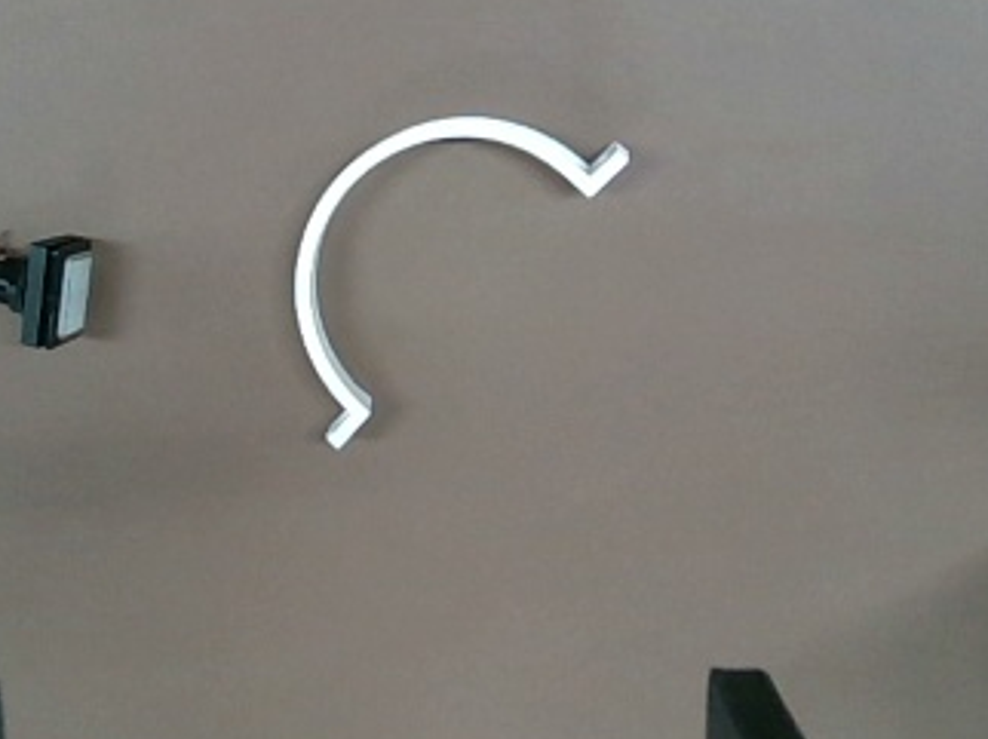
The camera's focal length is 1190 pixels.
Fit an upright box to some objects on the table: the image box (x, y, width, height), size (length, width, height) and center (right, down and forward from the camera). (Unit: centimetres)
white curved plastic part: [295, 117, 334, 334]; [19.3, 9.2, 2.2]; [-3.8, -6.1, 56.0] cm

